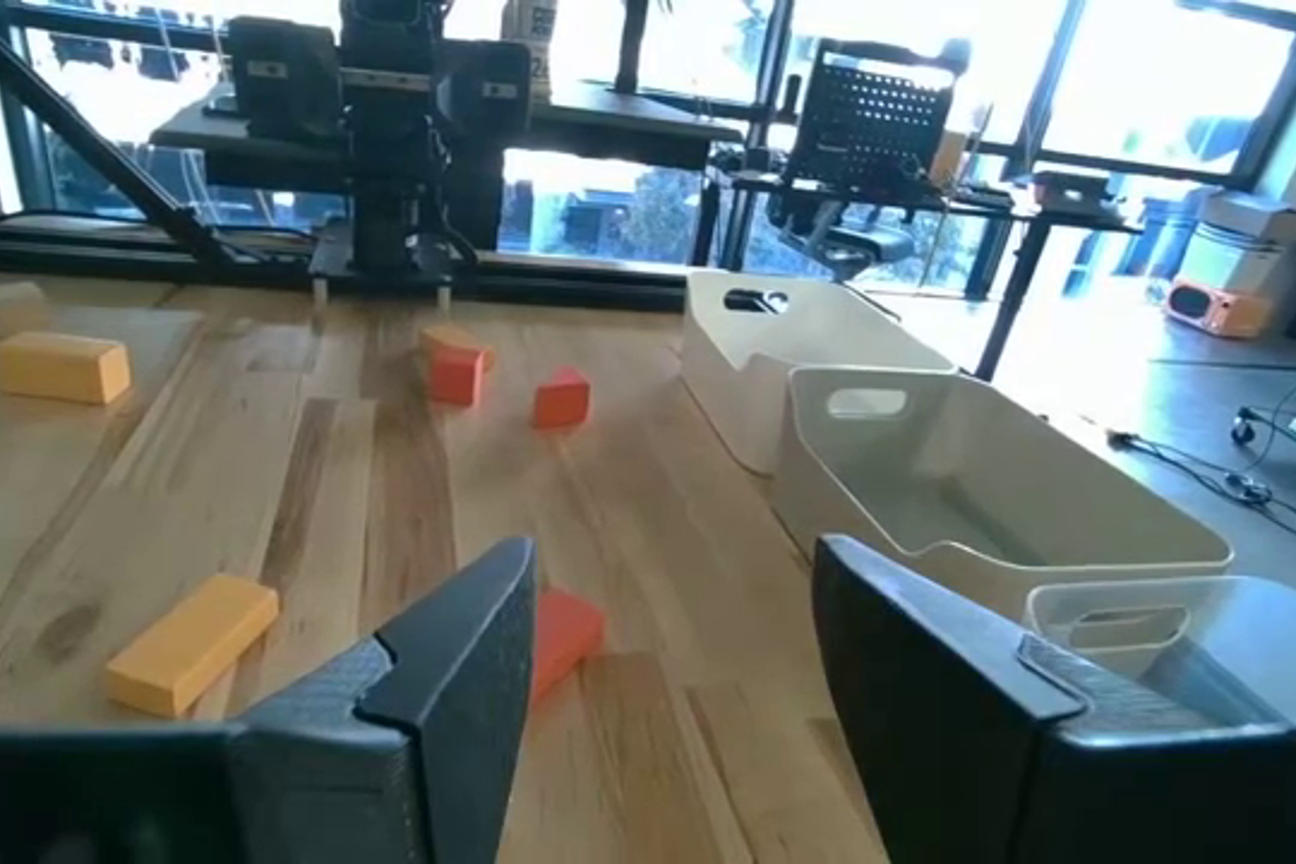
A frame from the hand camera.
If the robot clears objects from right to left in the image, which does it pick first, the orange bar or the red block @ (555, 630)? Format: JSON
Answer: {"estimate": "the red block"}
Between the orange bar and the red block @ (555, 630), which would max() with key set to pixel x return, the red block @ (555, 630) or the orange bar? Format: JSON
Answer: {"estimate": "the red block"}
